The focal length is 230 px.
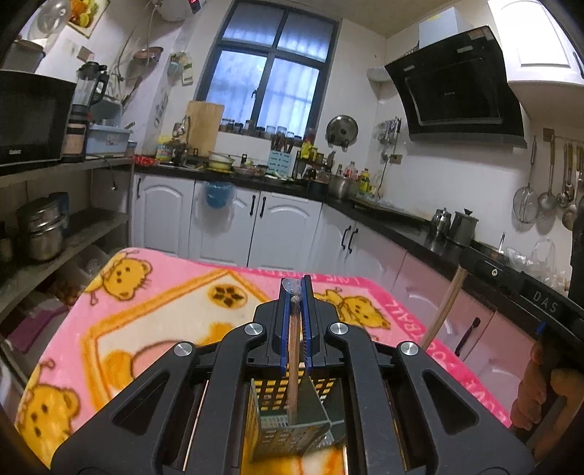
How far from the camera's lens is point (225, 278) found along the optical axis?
1.739 ft

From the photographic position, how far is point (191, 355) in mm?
62

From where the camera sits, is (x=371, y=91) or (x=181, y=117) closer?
(x=181, y=117)

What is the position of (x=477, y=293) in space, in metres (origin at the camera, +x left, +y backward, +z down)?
(-0.452, -0.392, 0.147)

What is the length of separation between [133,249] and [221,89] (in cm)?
178.8

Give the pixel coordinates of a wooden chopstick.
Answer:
(293, 369)

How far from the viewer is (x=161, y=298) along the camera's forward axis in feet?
1.269

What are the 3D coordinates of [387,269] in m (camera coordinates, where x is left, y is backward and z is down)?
(-0.357, -0.781, 0.135)

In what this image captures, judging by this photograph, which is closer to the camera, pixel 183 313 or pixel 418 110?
pixel 183 313

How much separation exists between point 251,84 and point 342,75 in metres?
0.855

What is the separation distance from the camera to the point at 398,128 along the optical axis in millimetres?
1548

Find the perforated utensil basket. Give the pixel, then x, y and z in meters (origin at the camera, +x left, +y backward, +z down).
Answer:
[281, 420], at (0.013, -0.210, 0.237)

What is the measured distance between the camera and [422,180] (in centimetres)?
128.7

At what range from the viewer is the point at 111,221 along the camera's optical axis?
97.6 centimetres

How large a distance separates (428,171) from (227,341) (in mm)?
1546

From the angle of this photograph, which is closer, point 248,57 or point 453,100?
point 453,100

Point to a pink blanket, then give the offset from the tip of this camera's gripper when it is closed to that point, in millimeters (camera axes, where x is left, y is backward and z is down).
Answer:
(153, 303), offset (268, -232, 103)

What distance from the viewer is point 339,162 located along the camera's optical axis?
192.5 cm

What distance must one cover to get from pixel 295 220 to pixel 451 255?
100.2 cm

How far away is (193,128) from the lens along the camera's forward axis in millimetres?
1549
